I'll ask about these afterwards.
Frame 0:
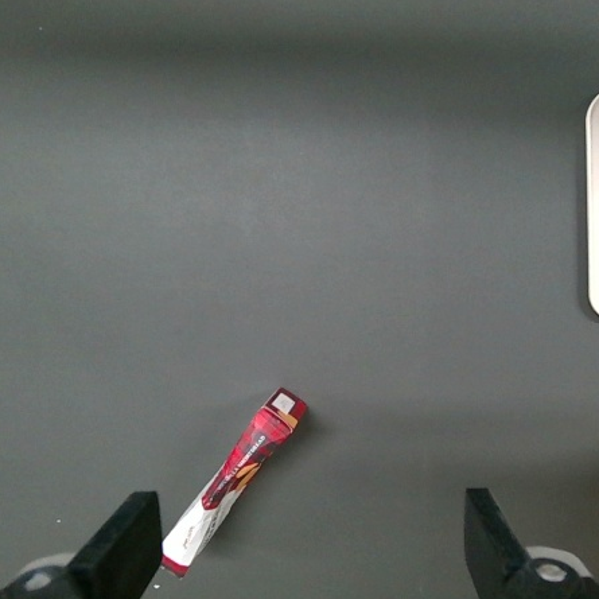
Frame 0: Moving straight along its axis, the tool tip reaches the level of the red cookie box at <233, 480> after 35.7 cm.
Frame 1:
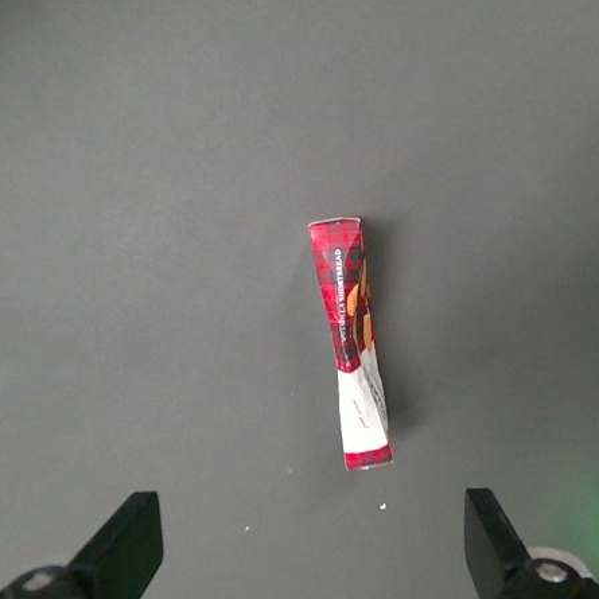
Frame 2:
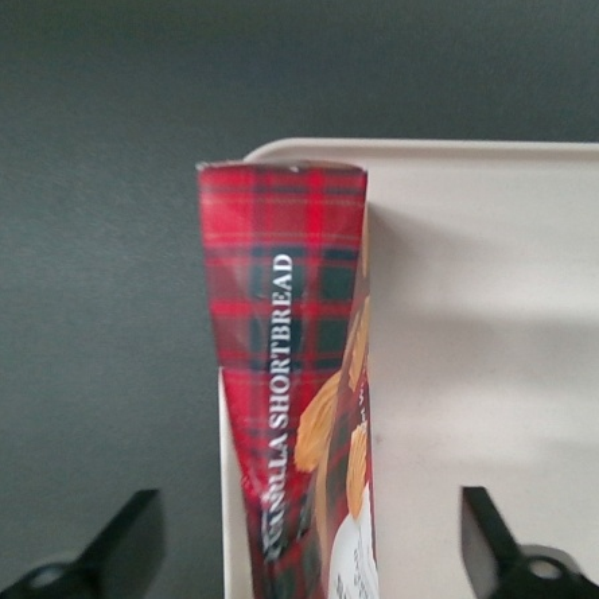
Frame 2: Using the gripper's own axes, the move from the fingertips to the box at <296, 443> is 0.0 cm to the left, 3.1 cm up and 3.5 cm back.
